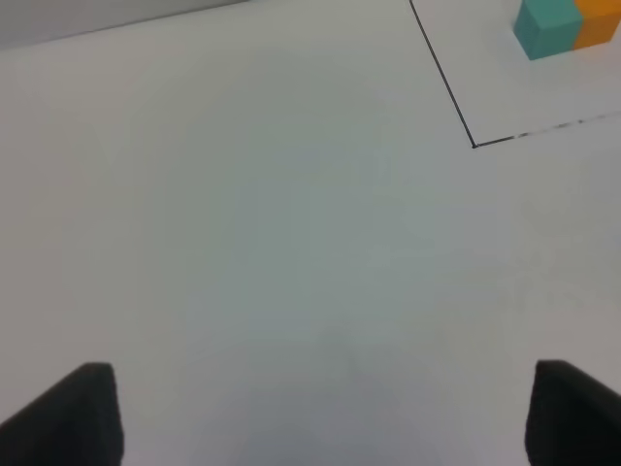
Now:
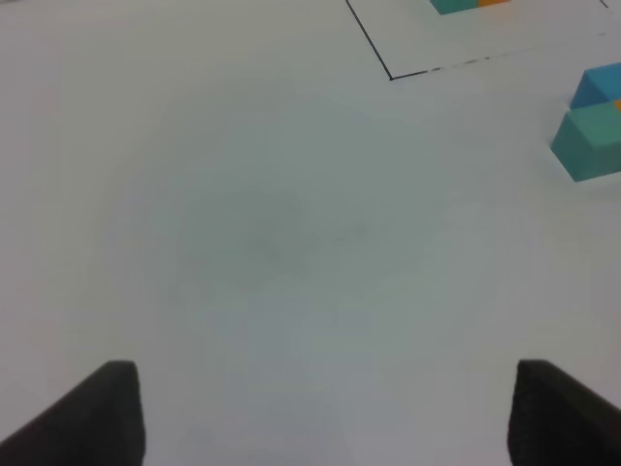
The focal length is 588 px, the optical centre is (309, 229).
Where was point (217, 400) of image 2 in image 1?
out of view
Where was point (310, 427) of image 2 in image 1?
out of view
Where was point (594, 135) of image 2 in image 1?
out of view
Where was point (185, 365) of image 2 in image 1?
out of view
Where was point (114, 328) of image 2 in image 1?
out of view
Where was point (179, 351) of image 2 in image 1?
out of view
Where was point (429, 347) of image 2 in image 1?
out of view
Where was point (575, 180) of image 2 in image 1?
out of view
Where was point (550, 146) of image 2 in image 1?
out of view
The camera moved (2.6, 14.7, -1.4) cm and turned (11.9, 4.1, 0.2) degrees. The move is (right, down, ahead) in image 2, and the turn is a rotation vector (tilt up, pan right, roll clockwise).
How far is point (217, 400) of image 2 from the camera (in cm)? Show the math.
In image 1: out of view, so can't triangulate
Estimated depth: about 31.2 cm
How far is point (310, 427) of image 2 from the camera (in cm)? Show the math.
In image 1: out of view, so can't triangulate
Estimated depth: about 30.1 cm
